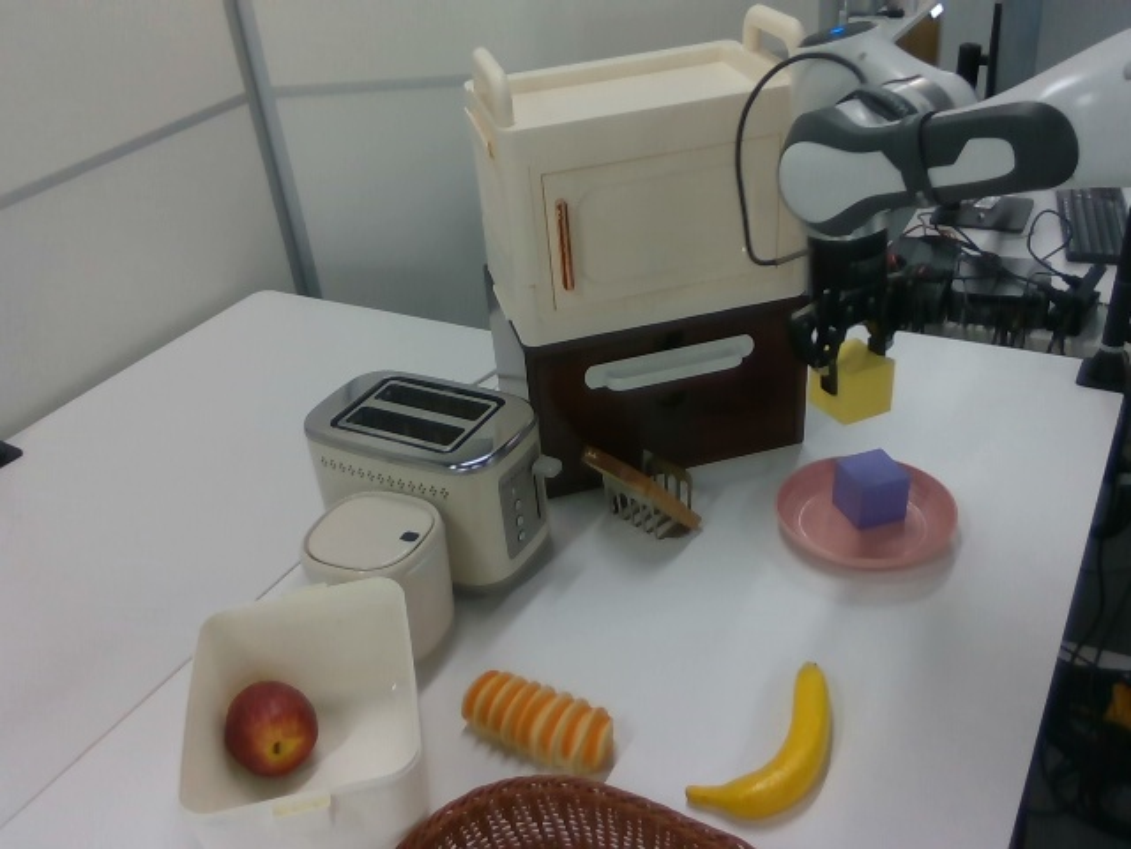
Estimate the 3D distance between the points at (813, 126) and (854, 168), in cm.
5.3
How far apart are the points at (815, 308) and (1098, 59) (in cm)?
39.7
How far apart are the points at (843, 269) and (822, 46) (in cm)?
20.8
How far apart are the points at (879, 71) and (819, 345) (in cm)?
29.1
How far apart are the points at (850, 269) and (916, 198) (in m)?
0.224
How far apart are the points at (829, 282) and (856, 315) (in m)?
0.059
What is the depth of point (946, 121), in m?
0.754
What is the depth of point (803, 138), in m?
0.852
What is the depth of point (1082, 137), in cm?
69.5
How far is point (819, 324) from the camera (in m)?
1.090
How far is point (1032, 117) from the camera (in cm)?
70.2
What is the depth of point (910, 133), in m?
0.774
